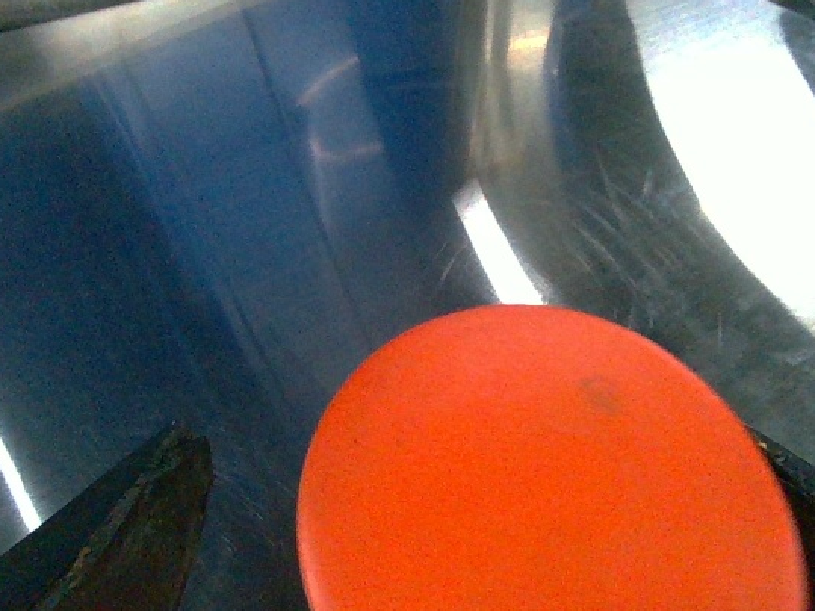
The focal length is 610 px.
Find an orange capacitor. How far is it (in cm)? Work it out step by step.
Location: (551, 486)
Endpoints: (301, 482), (777, 482)
Span in the image = 777 - 301 = 476 px
Real span: about 5.4 cm
Depth = focal length * real span / span in the image = 610 * 5.4 / 476 = 6.9 cm
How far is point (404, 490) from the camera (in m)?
0.07
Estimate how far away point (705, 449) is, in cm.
6.9
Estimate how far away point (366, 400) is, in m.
0.07
